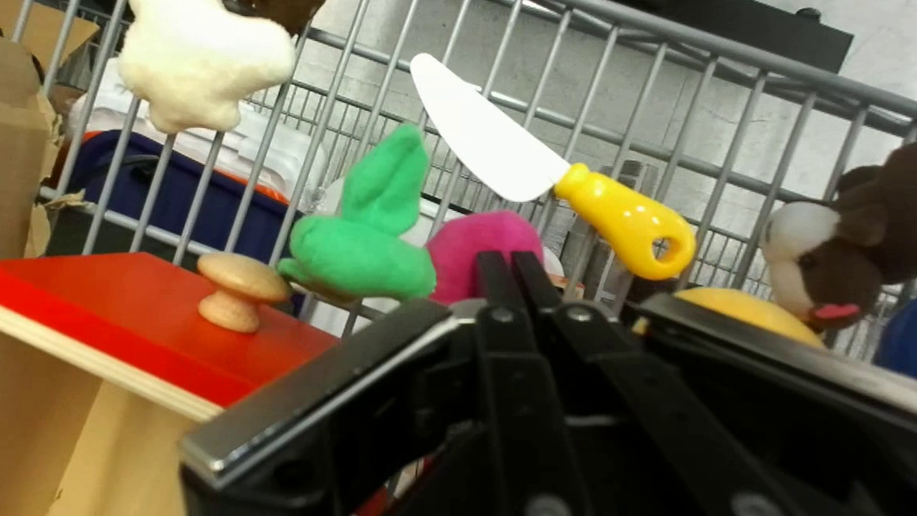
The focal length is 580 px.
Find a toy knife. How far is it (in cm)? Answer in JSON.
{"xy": [511, 162], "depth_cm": 23.1}
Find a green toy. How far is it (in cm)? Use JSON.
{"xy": [353, 262], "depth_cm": 15.9}
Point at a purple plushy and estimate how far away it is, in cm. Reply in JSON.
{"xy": [501, 233], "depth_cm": 18.0}
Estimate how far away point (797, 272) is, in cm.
20.1
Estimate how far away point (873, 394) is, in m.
0.103
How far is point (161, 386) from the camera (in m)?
0.151
